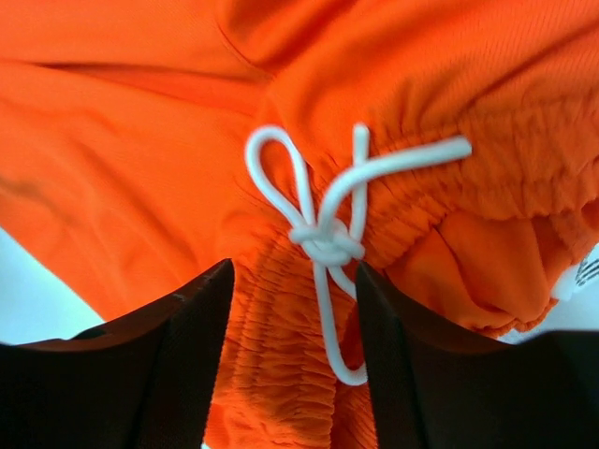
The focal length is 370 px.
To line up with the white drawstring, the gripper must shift right.
